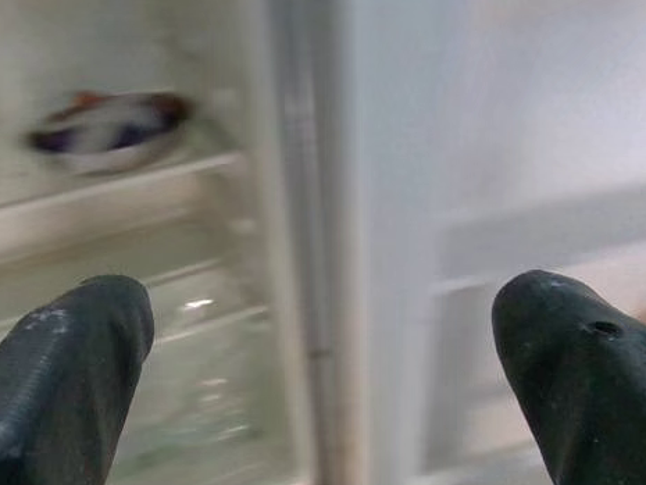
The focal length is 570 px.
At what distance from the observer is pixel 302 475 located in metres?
0.690

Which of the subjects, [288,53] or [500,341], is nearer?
[500,341]

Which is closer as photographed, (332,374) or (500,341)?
(500,341)

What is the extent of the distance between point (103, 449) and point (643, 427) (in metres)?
0.070

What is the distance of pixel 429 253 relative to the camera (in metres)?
0.373

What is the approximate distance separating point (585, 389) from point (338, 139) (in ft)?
1.145

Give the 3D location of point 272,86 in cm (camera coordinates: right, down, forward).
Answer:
(-3.8, -11.5, 42.6)

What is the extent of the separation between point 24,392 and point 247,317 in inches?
22.34

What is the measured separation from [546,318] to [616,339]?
15 mm

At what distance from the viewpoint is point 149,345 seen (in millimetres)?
102

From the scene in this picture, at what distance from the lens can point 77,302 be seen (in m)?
0.078

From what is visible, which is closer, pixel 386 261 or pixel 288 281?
pixel 386 261

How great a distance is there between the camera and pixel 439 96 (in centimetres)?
31.6

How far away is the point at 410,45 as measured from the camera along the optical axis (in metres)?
0.324

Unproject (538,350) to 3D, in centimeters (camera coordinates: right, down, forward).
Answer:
(3.3, 1.7, 8.8)

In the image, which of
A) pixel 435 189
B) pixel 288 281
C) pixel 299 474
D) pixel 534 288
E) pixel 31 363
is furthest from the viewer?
pixel 299 474

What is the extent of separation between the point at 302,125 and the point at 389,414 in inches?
10.29

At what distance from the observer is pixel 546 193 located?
1.522 ft

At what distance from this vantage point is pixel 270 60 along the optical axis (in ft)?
1.364

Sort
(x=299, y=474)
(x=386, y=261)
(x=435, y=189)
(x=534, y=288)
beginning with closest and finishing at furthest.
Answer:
(x=534, y=288)
(x=435, y=189)
(x=386, y=261)
(x=299, y=474)

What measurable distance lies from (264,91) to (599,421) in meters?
0.398

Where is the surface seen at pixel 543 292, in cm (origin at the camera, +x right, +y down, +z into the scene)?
(3.6, 0.8, 9.4)

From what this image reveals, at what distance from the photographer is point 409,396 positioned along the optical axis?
459 mm
